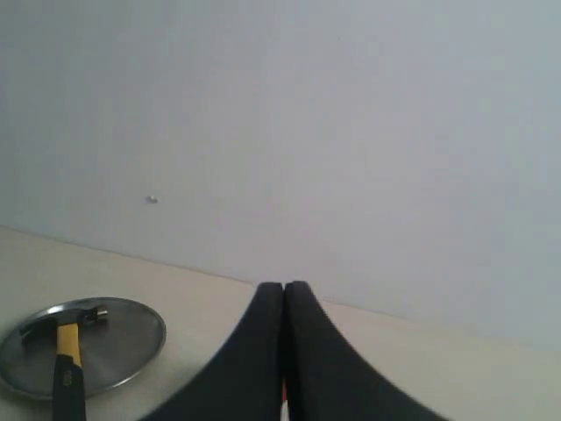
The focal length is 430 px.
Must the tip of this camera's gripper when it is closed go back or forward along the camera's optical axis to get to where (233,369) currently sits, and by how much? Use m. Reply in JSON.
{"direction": "back", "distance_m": 0.045}

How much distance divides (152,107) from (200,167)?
12.1 cm

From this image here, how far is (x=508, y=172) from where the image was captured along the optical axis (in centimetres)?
57.0

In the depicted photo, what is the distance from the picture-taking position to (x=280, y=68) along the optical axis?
61.2 cm

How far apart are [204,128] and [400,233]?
0.339m

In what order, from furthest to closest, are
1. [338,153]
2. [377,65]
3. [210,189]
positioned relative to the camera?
[210,189]
[338,153]
[377,65]

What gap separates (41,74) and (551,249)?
2.720ft

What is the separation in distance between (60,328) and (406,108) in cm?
52.8

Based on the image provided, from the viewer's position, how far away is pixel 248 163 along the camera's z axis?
2.211ft

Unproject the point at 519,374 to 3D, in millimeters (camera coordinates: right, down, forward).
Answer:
(320, 241, 581)

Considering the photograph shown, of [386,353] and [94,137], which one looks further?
[94,137]

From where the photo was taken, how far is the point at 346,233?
66.5 cm

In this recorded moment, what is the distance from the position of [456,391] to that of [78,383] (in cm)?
44.1

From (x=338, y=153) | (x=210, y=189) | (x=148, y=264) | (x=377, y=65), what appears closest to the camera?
(x=377, y=65)

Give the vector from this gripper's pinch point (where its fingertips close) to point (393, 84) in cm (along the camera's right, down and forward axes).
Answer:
(14.9, -17.8, 45.3)

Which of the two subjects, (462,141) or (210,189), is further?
(210,189)

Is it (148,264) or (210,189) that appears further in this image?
(148,264)

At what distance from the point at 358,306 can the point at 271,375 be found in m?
0.658

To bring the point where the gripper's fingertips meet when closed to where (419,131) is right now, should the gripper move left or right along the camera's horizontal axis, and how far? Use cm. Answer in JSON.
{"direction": "right", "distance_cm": 18.7}

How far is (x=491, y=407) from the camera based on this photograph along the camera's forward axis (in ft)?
1.713

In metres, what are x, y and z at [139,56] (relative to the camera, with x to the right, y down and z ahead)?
(-0.215, -0.212, 0.670)

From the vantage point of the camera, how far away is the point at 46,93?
74.4 centimetres

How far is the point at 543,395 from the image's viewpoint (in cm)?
54.9

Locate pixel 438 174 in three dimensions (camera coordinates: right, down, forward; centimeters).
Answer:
(21.9, -2.8, 59.5)

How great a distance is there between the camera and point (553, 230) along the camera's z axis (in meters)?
0.580

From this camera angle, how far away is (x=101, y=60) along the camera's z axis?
0.691 metres

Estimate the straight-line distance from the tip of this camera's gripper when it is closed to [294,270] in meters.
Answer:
0.602
